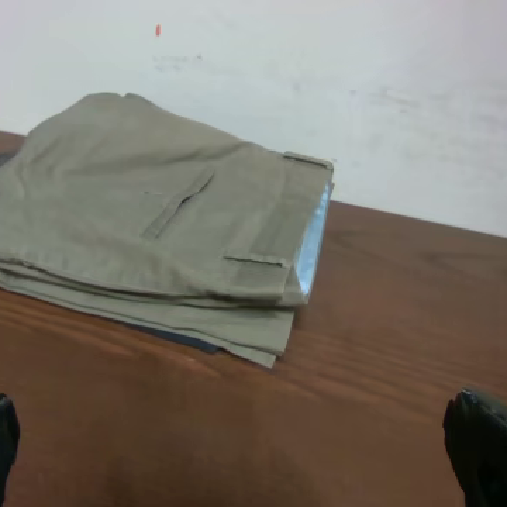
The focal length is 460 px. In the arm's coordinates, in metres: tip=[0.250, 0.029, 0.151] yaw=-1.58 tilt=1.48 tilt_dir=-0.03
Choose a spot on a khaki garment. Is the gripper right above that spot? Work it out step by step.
Khaki garment: pixel (137, 220)
Spot straight below the gripper: below the picture
Gap right in the picture ≈ -0.058 m
Gap up in the picture ≈ 0.265 m
Picture right, in the arm's axes = (cos(yaw), sin(yaw)) = (cos(-1.58), sin(-1.58)) = (-0.009, -1.000)
Picture up, in the arm's axes = (-sin(yaw), cos(yaw)) = (1.000, -0.009)
Move = gap right × picture right + gap up × picture up = -0.058 × (-0.009, -1.000) + 0.265 × (1.000, -0.009) = (0.266, 0.056) m
Target = tip + move = (0.250, 0.029) + (0.266, 0.056) = (0.516, 0.085) m
Length of the move = √(0.266² + 0.056²) = 0.272 m
Lined up (within 0.02 m)? 0.272 ≥ 0.02, so no
